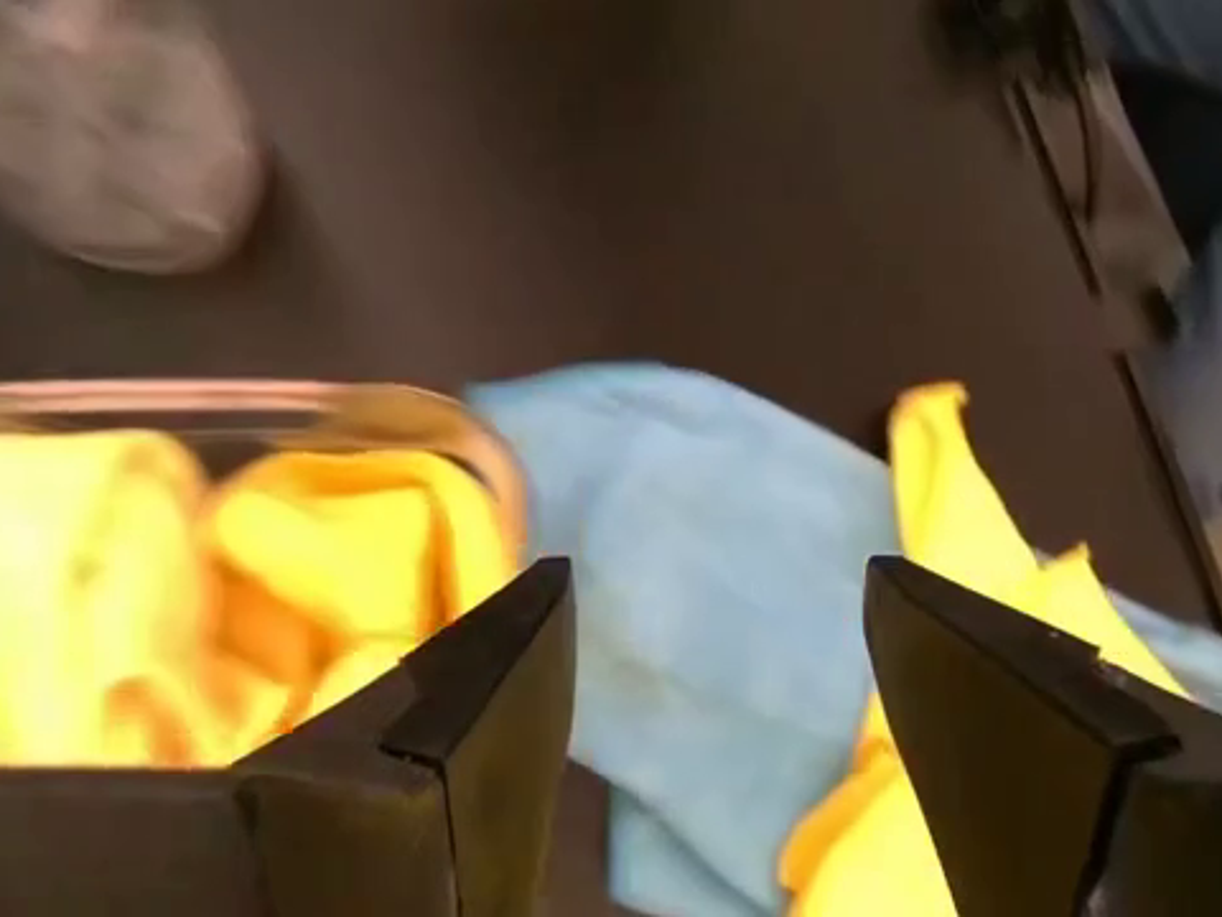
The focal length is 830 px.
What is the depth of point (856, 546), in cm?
30.0
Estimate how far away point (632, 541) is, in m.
0.289
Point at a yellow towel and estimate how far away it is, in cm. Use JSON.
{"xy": [861, 857], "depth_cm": 26.5}
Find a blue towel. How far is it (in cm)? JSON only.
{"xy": [716, 510], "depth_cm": 29.6}
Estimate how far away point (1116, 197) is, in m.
0.353
